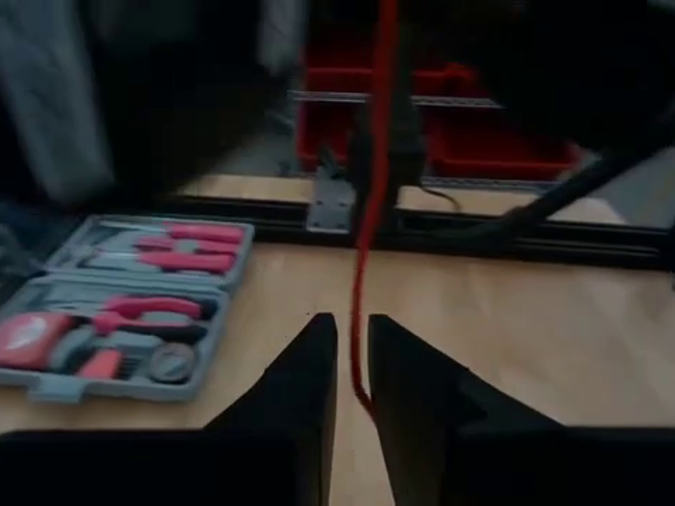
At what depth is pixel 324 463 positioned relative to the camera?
0.227 feet

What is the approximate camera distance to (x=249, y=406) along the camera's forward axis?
0.062 m

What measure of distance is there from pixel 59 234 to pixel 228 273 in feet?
0.724

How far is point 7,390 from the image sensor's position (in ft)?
1.171

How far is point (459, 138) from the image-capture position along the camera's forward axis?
196.0cm

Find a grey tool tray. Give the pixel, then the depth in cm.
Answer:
(113, 304), 41.8 cm

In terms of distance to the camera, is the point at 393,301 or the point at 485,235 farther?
the point at 485,235

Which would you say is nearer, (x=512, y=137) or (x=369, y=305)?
(x=369, y=305)

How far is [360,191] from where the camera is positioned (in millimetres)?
526

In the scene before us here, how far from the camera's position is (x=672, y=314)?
1.627 ft

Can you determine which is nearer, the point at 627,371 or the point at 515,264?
the point at 627,371

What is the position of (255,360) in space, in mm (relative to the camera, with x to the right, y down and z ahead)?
(-74, 96, 404)

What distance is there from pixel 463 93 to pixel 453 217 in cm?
131.7

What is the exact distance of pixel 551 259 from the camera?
56.0cm

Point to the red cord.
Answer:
(369, 211)

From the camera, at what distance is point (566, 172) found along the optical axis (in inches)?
74.03

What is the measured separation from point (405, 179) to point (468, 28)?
0.414 m

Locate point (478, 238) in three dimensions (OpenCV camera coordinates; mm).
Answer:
(168, -17, 553)

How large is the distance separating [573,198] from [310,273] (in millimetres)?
302
